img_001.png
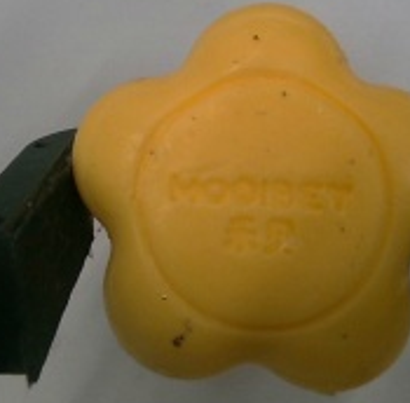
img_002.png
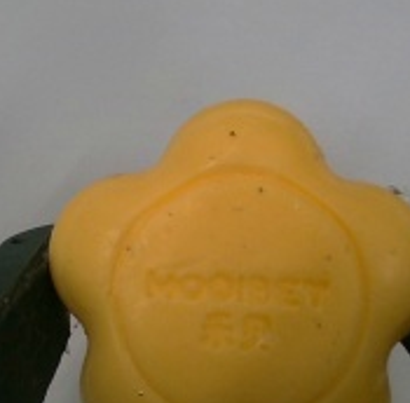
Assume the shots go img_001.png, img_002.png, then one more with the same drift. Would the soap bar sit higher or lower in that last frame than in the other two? Lower.
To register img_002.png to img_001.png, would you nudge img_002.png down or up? Up.
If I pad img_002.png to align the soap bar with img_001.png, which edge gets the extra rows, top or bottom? Bottom.
